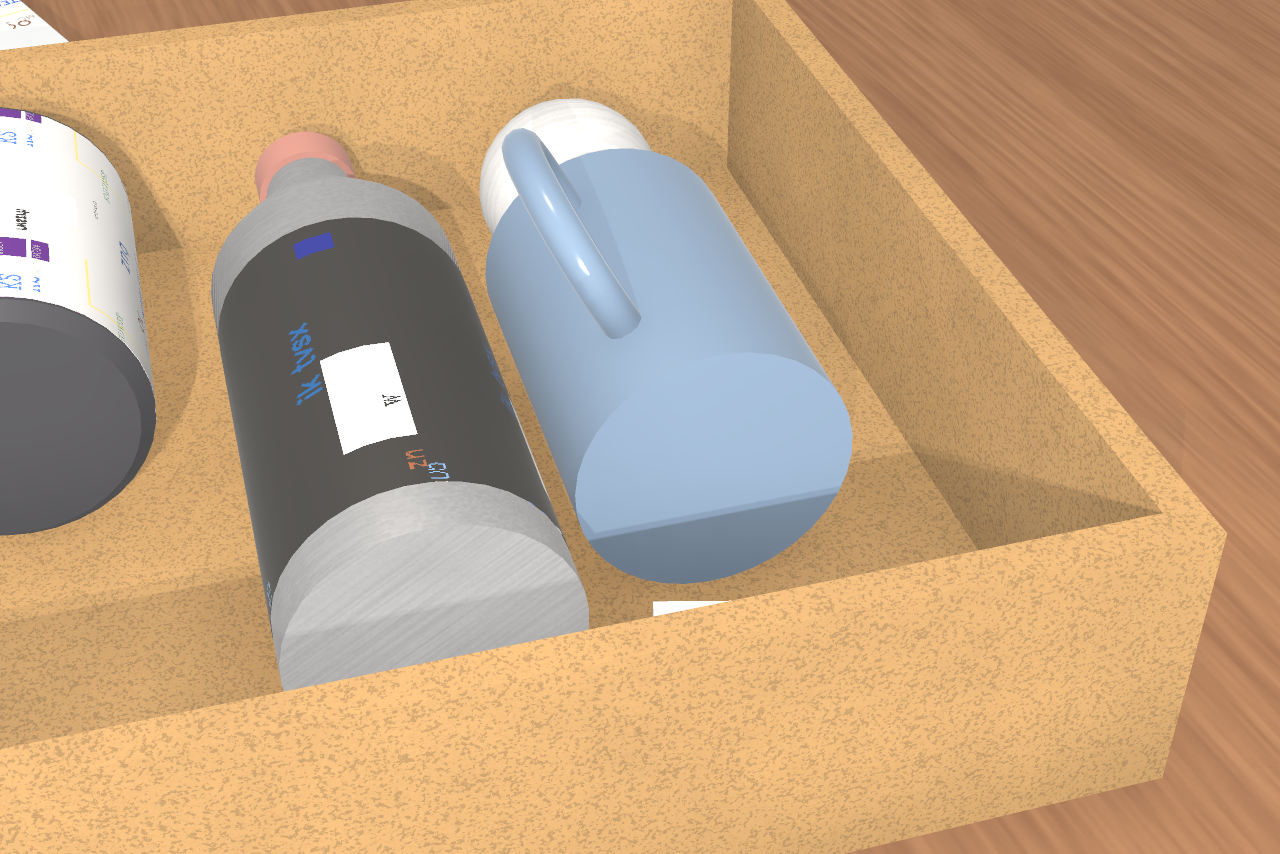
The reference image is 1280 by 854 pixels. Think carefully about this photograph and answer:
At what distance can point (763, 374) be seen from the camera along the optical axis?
0.427 m

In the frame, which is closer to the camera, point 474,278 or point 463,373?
point 463,373

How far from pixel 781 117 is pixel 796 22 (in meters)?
0.029

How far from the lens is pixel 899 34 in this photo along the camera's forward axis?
2.368ft

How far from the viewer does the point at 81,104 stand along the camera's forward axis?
1.808 feet

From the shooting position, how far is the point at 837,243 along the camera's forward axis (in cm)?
53.6

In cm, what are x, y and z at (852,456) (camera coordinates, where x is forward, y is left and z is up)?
(50.4, -6.0, -0.8)

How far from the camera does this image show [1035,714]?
387mm

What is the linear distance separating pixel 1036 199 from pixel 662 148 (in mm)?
130

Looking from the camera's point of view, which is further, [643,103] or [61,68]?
[643,103]

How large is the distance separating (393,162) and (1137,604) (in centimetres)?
31.2

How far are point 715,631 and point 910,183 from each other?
180 mm

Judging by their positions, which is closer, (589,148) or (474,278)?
(589,148)

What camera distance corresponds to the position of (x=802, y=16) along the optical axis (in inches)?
28.94

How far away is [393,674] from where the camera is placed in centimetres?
33.8

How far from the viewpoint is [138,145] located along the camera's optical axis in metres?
0.564

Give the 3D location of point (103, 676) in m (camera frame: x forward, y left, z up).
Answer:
(0.437, 0.130, -0.061)
